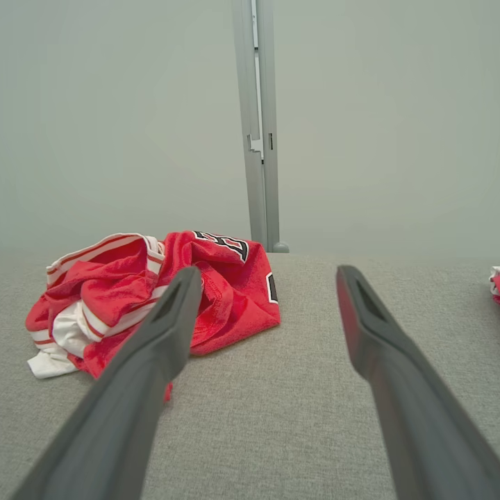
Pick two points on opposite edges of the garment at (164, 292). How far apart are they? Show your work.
Physical size ≈ 24.2 cm
Edge pixels: (25, 322), (270, 270)
Size in the image = sqrt((270 - 25)^2 + (322 - 270)^2) = 250 px
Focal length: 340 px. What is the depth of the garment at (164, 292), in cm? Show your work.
Distance from the camera = focal length * physical size / size in the image = 340 * 24.2 / 250 = 32.9 cm
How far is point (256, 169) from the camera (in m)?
0.774
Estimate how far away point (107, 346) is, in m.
0.277
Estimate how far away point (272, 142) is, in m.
0.750
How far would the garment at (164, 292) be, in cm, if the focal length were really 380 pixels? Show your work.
Distance from the camera = focal length * physical size / size in the image = 380 * 24.2 / 250 = 36.8 cm
